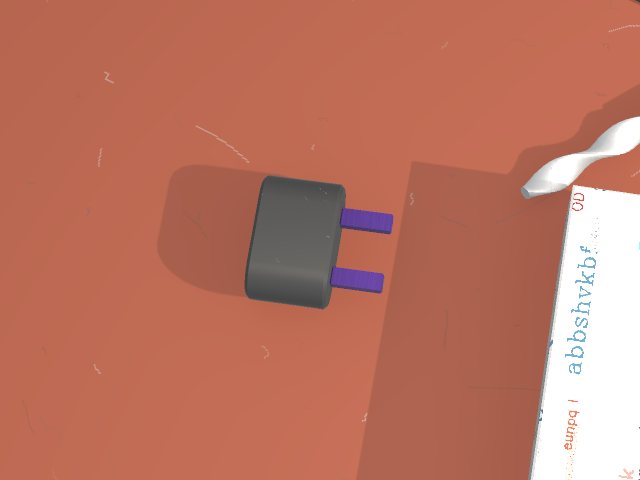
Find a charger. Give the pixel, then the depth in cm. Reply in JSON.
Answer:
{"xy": [305, 243], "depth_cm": 56.0}

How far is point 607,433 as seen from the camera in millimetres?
518

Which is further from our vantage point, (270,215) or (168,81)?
(168,81)

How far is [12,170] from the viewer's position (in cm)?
60.1

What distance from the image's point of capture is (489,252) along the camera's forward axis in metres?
0.578

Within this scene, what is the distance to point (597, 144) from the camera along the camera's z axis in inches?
22.81

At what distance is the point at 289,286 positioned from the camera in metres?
0.558

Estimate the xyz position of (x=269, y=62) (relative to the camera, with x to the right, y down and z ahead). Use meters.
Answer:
(-0.019, -0.067, 0.606)

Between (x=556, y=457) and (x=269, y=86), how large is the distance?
0.180 meters

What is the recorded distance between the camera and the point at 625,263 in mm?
535

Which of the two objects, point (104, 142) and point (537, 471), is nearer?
point (537, 471)

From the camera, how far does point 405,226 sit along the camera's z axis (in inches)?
22.95

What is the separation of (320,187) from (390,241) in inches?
1.36

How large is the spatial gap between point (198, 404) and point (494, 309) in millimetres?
110

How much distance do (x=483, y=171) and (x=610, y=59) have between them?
6.4 centimetres

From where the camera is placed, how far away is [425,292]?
0.575 metres

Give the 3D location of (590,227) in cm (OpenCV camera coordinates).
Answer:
(9.0, -0.4, 53.9)

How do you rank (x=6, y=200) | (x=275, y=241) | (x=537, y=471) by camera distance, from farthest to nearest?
(x=6, y=200) → (x=275, y=241) → (x=537, y=471)
